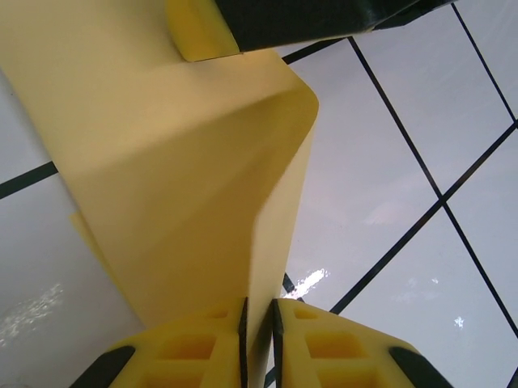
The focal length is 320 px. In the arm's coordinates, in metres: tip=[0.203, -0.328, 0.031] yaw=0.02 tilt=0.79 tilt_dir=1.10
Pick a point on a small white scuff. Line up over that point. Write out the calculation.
Small white scuff: pixel (19, 321)
Spot straight below the gripper: (234, 304)
Offset right in the image ≈ -0.064 m
Offset up in the image ≈ -0.003 m
Image right, in the arm's axes = (cos(yaw), sin(yaw)) = (cos(0.02), sin(0.02)) = (1.000, 0.020)
Image up, in the arm's axes = (-sin(yaw), cos(yaw)) = (-0.020, 1.000)
Move = offset right · image right + offset up · image up = -0.064 · (1.000, 0.020) + (-0.003) · (-0.020, 1.000) = (-0.064, -0.004) m
Target = tip + move = (0.203, -0.328) + (-0.064, -0.004) = (0.139, -0.332) m
Distance to move = √((-0.064)² + (-0.004)²) = 0.064 m
Lined up before the move (within 0.02 m)? 0.064 ≥ 0.02, so no
